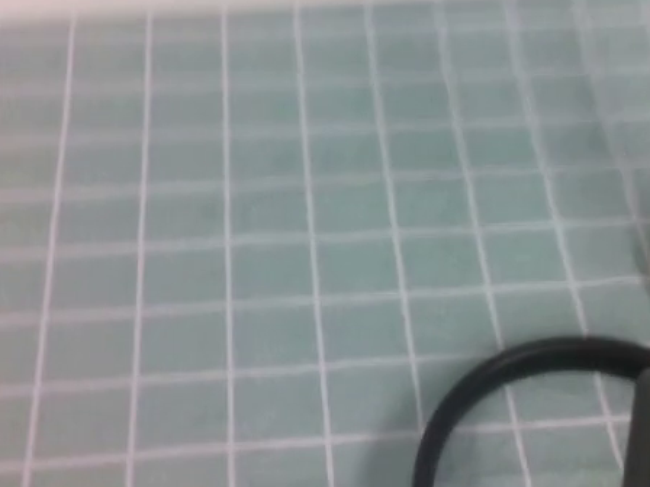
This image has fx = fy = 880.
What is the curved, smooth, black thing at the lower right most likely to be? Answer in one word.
Cable
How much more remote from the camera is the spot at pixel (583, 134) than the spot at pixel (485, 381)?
The spot at pixel (583, 134) sits 11.3 cm further back.
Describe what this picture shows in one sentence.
A pale green surface marked with a grid of white lines fills the view, with a curved black cable-like object at the lower right.
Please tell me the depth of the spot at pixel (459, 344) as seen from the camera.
The spot at pixel (459, 344) sits about 48.0 cm away.
